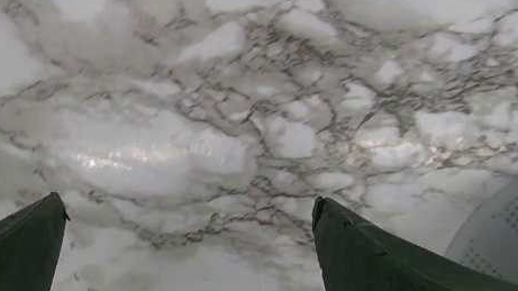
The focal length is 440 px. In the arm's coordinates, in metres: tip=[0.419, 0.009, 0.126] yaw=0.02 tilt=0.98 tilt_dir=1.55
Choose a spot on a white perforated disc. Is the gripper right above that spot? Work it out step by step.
White perforated disc: pixel (509, 241)
Where the gripper would land: (185, 205)
Error right in the image ~ 0.191 m
Error up in the image ~ -0.023 m
Image right, in the arm's axes = (cos(yaw), sin(yaw)) = (cos(0.02), sin(0.02)) = (1.000, 0.020)
Image up, in the arm's axes = (-sin(yaw), cos(yaw)) = (-0.020, 1.000)
Move = error right * image right + error up * image up = 0.191 * (1.000, 0.020) + (-0.023) * (-0.020, 1.000) = (0.191, -0.019) m
Target = tip + move = (0.419, 0.009) + (0.191, -0.019) = (0.610, -0.010) m
Distance to move = sqrt(0.191**2 + (-0.019)**2) = 0.192 m
Lined up (within 0.02 m)? 0.192 >= 0.02, so no
